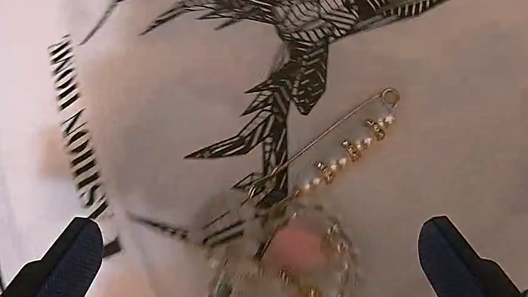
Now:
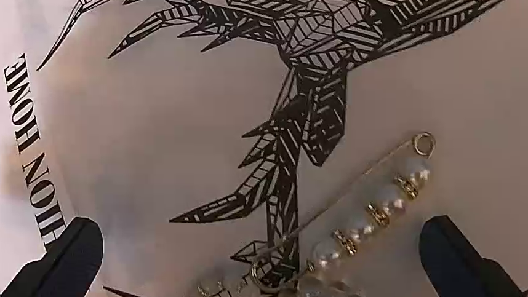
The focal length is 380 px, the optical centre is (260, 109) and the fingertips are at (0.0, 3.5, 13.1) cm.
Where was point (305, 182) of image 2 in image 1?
[294, 126]
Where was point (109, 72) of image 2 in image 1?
[141, 46]
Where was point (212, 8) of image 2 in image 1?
out of view
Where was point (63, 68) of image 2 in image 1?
[102, 44]
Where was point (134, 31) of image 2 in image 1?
[162, 15]
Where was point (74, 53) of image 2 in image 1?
[111, 32]
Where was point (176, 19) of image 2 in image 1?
[196, 7]
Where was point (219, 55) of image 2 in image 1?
[229, 32]
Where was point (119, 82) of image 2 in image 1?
[149, 53]
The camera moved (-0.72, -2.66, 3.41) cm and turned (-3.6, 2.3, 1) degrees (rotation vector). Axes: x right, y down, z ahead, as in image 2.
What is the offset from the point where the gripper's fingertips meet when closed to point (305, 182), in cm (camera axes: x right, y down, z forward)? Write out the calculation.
Match in image 1: (294, 126)
Lens distortion: small
With the camera's turn undone = (294, 126) rotated by (3.6, -2.3, -1) degrees = (279, 102)
Shift in y = 102 − 182 = -80 px
Pixels from centre = 102 − 109 = -7 px
Depth = (focal length × move down − pixels from centre × move ahead) ÷ shift = (380 × (-2.66) − (-7) × 3.41) ÷ (-80) = (-1010.8 − (-23.87)) ÷ (-80) = -986.93 ÷ (-80) = 12.3 cm
Right of the camera = (x − centre x) × depth ÷ focal length = (305 − 260) × 12.3 ÷ 380 = 1.5 cm
Down from the camera = (y − centre y) × depth ÷ focal length = (182 − 109) × 12.3 ÷ 380 = 2.4 cm
From the fingertips = (right, down, depth) − fingertips = (1.5, 2.4, 12.3) − (0.0, 3.5, 13.1) = (1.5, -1.1, -0.8) cm
Between the fingers? maybe
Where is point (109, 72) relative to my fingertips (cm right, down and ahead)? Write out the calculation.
Match in image 1: (141, 46)
Lens distortion: small
With the camera's turn undone = (141, 46) rotated by (3.6, -2.3, -1) degrees = (121, 22)
Shift in y = 22 − 72 = -50 px
Pixels from centre = 22 − 109 = -87 px
Depth = (focal length × move down − pixels from centre × move ahead) ÷ shift = (380 × (-2.66) − (-87) × 3.41) ÷ (-50) = (-1010.8 − (-296.67)) ÷ (-50) = -714.13 ÷ (-50) = 14.3 cm
Right of the camera ≈ -6.0 cm
Down from the camera ≈ -1.5 cm
From the fingertips = (right, down, depth) − fingertips = (-6.0, -1.5, 14.3) − (0.0, 3.5, 13.1) = (-6.0, -5.0, 1.2) cm
Between the fingers? no
